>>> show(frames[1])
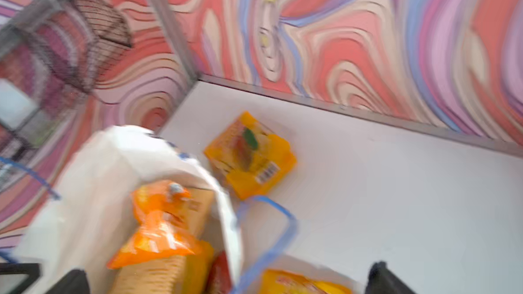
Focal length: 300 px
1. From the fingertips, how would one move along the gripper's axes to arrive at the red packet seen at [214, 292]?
Left 9mm, down 308mm, forward 206mm
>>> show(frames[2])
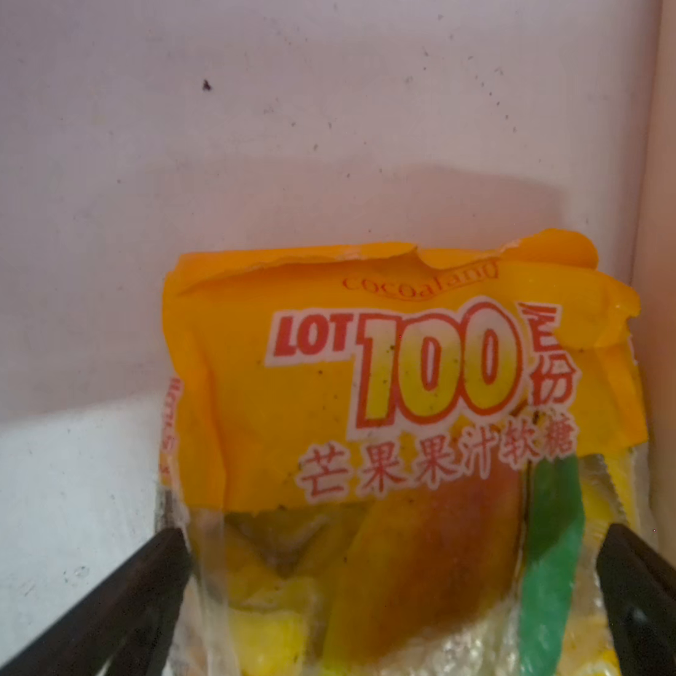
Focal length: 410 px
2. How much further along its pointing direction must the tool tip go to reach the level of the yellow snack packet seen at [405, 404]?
14mm
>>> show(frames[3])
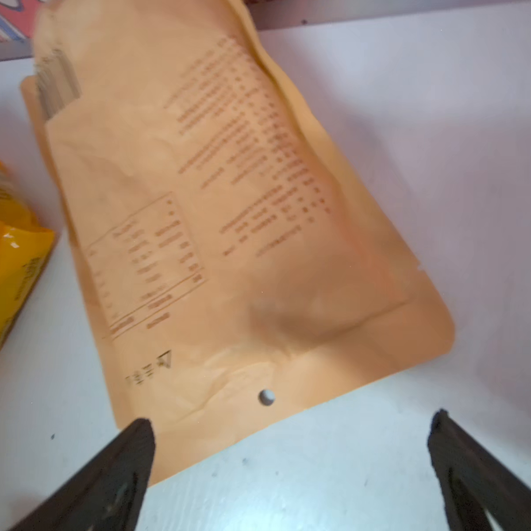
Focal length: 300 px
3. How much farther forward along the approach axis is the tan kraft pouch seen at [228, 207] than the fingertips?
80mm
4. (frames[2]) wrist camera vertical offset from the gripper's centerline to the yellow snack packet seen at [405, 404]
Up 30mm
